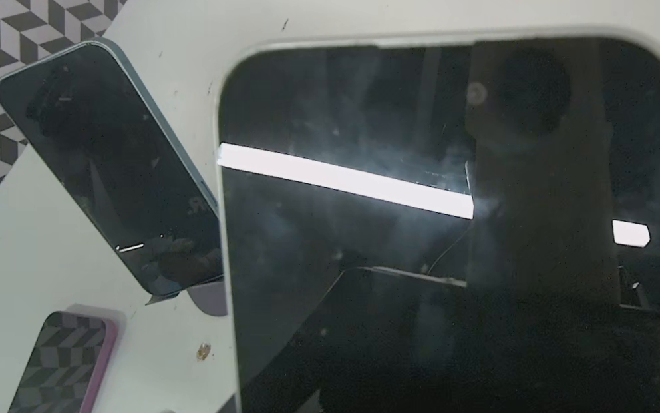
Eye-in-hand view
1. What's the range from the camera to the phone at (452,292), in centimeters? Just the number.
7
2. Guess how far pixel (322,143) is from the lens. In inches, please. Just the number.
3
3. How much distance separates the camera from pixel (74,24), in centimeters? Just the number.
62
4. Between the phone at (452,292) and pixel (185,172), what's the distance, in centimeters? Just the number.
24
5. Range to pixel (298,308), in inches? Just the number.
3
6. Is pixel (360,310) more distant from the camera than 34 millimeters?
Yes.
